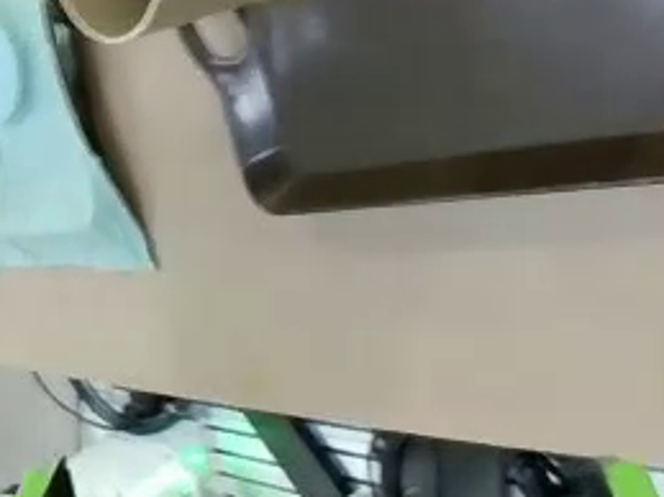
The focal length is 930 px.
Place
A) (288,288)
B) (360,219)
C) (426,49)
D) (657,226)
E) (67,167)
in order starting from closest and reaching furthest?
(657,226)
(426,49)
(360,219)
(288,288)
(67,167)

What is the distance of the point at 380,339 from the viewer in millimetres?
579

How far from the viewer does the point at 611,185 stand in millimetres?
410

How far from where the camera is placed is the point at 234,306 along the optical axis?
66.7cm

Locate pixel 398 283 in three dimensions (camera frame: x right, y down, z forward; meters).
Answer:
(0.040, 0.021, 0.554)

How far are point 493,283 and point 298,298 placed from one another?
0.157 meters

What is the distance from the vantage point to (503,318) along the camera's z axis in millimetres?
511

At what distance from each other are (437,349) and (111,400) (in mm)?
623

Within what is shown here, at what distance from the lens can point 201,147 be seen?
2.089ft

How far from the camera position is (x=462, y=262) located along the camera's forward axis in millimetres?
518

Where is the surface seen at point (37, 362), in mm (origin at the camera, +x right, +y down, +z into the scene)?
(-306, 120, 932)

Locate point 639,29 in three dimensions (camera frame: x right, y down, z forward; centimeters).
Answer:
(14.0, -9.9, 39.9)

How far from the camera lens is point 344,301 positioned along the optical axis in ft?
1.941

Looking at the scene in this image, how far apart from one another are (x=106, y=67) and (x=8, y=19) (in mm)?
130

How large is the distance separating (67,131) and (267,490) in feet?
1.493

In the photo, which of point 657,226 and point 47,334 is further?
point 47,334

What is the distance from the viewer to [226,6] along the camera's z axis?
0.405 meters

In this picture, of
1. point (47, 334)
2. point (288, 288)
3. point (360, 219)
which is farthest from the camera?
point (47, 334)

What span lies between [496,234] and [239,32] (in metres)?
0.208

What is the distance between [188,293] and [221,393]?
84 millimetres

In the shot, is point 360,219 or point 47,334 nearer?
point 360,219

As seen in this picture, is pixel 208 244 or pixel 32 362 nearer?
pixel 208 244

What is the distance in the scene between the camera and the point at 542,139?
0.454m
